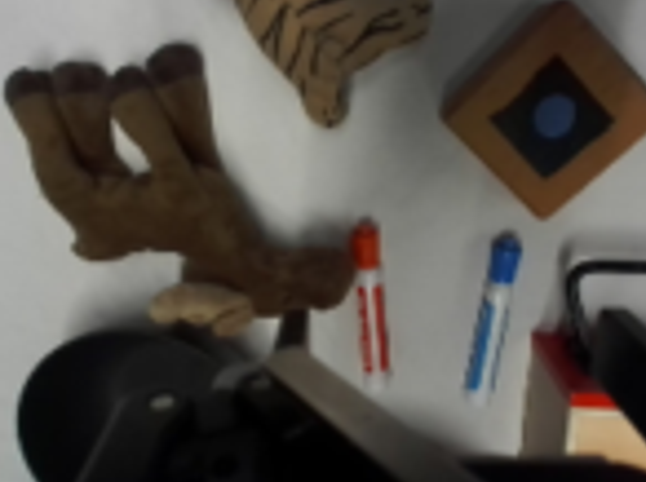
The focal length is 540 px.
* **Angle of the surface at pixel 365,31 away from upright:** 51 deg
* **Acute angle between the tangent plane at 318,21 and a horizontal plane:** 26 deg
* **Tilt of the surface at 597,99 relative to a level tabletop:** 2 deg
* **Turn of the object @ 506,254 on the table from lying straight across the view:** 86 deg
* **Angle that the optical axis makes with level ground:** 71 deg
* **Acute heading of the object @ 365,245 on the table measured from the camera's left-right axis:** 83 deg
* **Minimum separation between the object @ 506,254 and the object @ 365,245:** 2 in
